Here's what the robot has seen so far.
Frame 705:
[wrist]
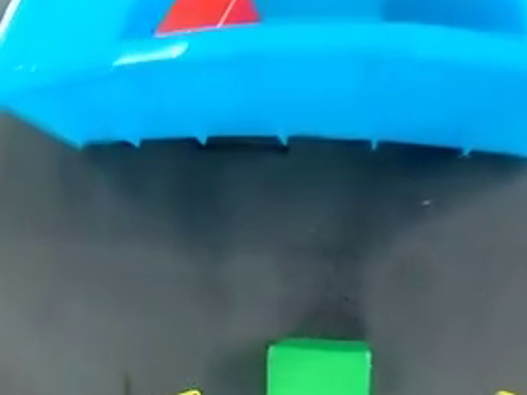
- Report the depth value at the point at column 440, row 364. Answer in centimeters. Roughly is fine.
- From the lens, the point at column 440, row 364 is about 12 centimetres away.
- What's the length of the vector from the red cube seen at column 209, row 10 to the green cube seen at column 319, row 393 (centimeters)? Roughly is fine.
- The green cube seen at column 319, row 393 lies at a distance from the red cube seen at column 209, row 10 of about 14 centimetres.
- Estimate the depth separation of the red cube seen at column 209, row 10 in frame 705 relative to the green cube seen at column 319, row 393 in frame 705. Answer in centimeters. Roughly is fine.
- The red cube seen at column 209, row 10 in frame 705 sits deeper in the scene than the green cube seen at column 319, row 393 in frame 705, by 4 centimetres.
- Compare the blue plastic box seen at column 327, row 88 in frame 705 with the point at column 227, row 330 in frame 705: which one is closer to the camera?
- From the camera's viewpoint, the closer of the blue plastic box seen at column 327, row 88 in frame 705 and the point at column 227, row 330 in frame 705 is the blue plastic box seen at column 327, row 88 in frame 705.
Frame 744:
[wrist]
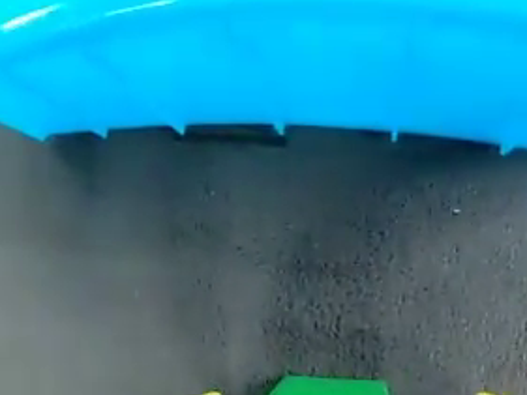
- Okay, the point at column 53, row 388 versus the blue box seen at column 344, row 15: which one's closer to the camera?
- Between the point at column 53, row 388 and the blue box seen at column 344, row 15, the one more in the foreground is the blue box seen at column 344, row 15.
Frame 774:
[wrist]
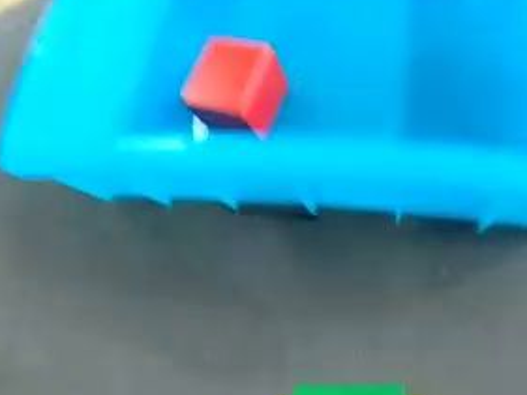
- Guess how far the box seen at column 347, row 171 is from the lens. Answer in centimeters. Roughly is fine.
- The range from the camera to the box seen at column 347, row 171 is 9 centimetres.
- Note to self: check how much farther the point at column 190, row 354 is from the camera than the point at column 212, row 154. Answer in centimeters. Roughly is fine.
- From the viewpoint, the point at column 190, row 354 is farther than the point at column 212, row 154 by approximately 6 centimetres.
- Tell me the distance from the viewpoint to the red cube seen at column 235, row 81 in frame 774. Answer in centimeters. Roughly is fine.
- The distance between the lens and the red cube seen at column 235, row 81 in frame 774 is 15 centimetres.
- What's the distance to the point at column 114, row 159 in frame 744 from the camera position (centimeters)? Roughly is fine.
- Measured from the camera, the point at column 114, row 159 in frame 744 is 14 centimetres away.
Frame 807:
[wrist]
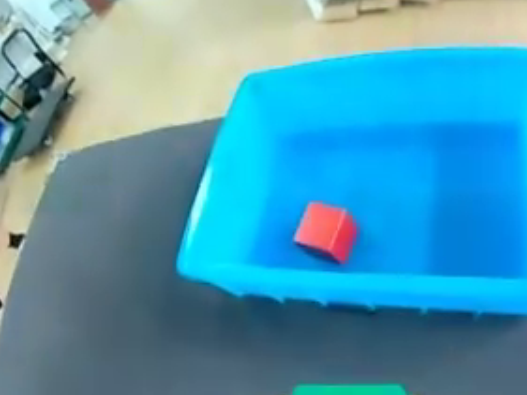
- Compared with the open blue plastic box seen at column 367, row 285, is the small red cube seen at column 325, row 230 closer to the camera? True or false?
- False
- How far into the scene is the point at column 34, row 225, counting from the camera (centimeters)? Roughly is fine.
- The camera sees the point at column 34, row 225 at a depth of 55 centimetres.
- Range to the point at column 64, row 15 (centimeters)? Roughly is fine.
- From where the picture was taken, the point at column 64, row 15 is about 377 centimetres away.
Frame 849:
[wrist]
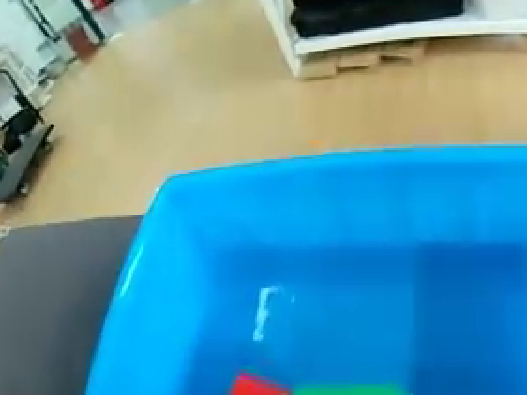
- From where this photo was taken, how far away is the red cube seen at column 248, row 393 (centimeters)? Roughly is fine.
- The distance between the lens and the red cube seen at column 248, row 393 is 17 centimetres.
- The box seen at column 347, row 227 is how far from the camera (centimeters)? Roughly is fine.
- The camera depth at the box seen at column 347, row 227 is 22 centimetres.
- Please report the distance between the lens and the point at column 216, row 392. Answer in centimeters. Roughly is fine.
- The distance between the camera and the point at column 216, row 392 comes out to 22 centimetres.
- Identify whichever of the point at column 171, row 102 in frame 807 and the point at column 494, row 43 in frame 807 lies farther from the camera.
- As for the point at column 171, row 102 in frame 807 and the point at column 494, row 43 in frame 807, the farther away is the point at column 171, row 102 in frame 807.
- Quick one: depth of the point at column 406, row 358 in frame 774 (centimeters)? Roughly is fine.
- The camera sees the point at column 406, row 358 in frame 774 at a depth of 14 centimetres.
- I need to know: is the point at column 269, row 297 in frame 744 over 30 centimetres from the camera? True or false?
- False
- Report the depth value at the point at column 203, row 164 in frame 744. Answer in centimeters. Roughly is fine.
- The point at column 203, row 164 in frame 744 lies at roughly 13 centimetres from the camera.
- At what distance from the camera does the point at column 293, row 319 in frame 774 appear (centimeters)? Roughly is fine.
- Along the camera's viewing axis, the point at column 293, row 319 in frame 774 is 16 centimetres out.
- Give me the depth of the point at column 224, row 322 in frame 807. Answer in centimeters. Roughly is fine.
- From the lens, the point at column 224, row 322 in frame 807 is about 30 centimetres away.
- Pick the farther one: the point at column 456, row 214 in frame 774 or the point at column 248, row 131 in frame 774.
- Of the point at column 456, row 214 in frame 774 and the point at column 248, row 131 in frame 774, the one with the larger depth is the point at column 248, row 131 in frame 774.
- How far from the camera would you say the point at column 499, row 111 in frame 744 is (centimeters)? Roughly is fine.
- The depth of the point at column 499, row 111 in frame 744 is 8 centimetres.
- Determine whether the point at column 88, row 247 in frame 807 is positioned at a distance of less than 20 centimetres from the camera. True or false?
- False
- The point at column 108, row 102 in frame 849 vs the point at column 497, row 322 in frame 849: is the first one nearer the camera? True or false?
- False
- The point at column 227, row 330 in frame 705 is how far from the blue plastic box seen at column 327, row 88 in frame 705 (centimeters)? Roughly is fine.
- The Euclidean distance from the blue plastic box seen at column 327, row 88 in frame 705 to the point at column 227, row 330 in frame 705 measures 9 centimetres.
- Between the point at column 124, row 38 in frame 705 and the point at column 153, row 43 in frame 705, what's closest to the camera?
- Comparing the point at column 124, row 38 in frame 705 with the point at column 153, row 43 in frame 705, the nearer to the camera is the point at column 153, row 43 in frame 705.
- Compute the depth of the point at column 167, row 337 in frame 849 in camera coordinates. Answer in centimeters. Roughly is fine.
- Looking through the camera, the point at column 167, row 337 in frame 849 is about 22 centimetres away.
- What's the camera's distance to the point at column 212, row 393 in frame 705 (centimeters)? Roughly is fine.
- The point at column 212, row 393 in frame 705 is at a depth of 14 centimetres.
